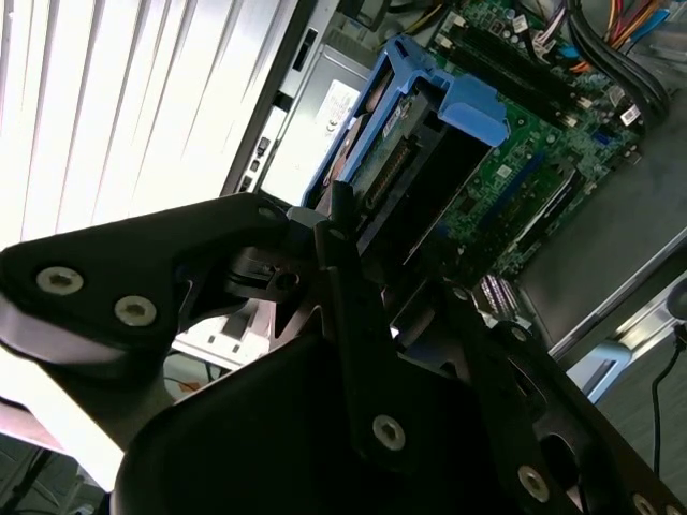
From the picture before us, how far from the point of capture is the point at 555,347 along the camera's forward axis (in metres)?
0.398

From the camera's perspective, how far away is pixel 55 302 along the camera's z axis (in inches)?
2.54

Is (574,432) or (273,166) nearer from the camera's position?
(574,432)

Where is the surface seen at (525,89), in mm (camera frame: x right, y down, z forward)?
(180, -163, 414)

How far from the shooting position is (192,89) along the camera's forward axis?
1.467ft

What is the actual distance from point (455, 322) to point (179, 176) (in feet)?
1.528

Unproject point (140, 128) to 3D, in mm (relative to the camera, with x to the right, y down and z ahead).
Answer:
(-227, -142, 472)

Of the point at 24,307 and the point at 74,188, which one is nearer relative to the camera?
the point at 24,307

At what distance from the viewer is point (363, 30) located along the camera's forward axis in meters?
0.283

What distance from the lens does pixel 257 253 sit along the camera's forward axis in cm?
10.4

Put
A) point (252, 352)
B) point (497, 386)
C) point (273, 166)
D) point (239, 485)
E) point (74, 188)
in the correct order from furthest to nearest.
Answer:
point (252, 352) → point (74, 188) → point (273, 166) → point (497, 386) → point (239, 485)

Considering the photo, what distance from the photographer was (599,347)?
58.2 cm

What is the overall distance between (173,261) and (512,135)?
0.436 metres

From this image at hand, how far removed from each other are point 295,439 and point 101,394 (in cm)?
3.2

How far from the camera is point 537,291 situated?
0.488 m

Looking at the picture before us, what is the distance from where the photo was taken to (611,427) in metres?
0.096

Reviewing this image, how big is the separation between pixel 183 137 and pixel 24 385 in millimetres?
453

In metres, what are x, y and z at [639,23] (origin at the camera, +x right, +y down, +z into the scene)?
(0.236, -0.185, 0.335)

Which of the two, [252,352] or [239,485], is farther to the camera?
[252,352]

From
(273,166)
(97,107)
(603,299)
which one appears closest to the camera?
(273,166)

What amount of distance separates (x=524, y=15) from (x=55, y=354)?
0.436 meters

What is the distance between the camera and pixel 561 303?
1.463 ft

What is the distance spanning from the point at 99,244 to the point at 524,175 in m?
0.454
